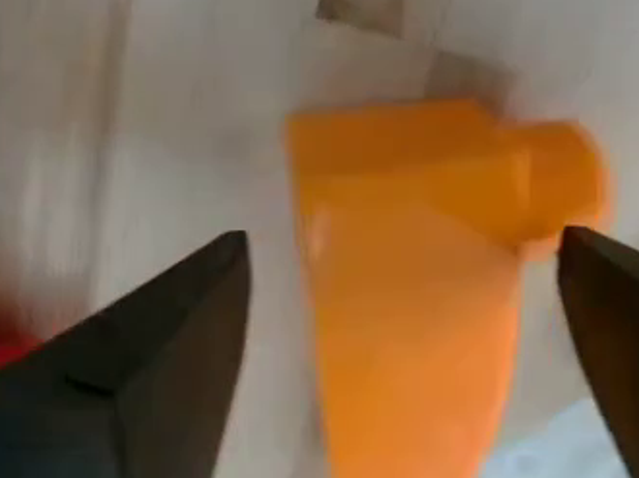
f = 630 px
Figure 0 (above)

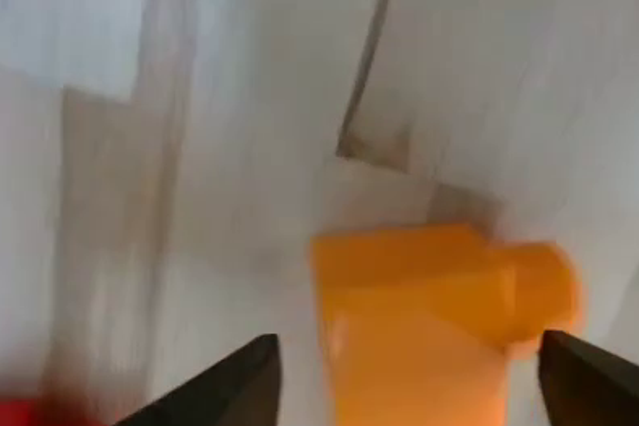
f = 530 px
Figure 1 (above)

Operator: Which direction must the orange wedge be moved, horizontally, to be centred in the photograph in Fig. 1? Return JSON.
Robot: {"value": "left"}
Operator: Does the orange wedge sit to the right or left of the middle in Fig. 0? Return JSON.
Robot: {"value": "right"}
